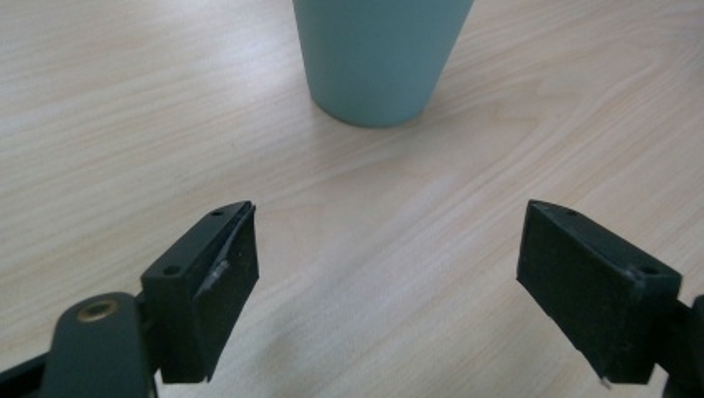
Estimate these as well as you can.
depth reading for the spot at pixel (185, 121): 18.3 centimeters
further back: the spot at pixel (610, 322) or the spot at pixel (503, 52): The spot at pixel (503, 52)
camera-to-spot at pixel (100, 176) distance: 16.2 centimeters
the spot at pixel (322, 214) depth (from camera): 16.0 centimeters
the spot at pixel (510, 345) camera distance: 13.5 centimeters
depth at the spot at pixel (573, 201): 17.3 centimeters
